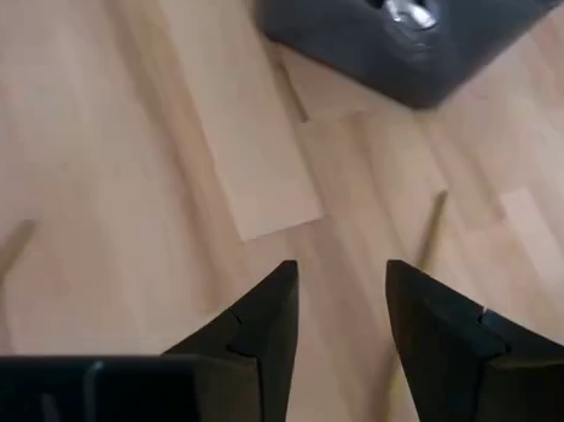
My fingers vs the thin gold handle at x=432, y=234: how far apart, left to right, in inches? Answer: right: 2.0 inches
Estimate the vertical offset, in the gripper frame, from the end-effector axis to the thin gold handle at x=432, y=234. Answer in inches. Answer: down: 1.1 inches
